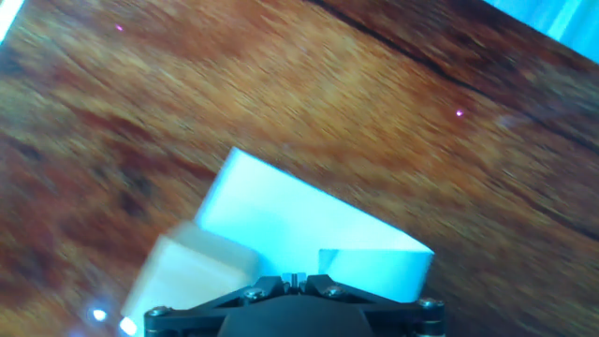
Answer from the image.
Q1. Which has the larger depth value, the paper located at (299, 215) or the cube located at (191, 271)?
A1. paper

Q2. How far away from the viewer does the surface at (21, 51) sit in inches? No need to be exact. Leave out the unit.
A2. 13

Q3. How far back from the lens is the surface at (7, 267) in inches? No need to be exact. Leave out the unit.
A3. 13

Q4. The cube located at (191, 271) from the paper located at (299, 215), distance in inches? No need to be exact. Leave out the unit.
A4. 4

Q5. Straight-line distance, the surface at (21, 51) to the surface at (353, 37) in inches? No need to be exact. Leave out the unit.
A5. 10

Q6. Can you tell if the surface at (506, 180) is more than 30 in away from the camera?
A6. No

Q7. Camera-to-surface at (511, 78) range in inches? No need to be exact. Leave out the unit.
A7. 13

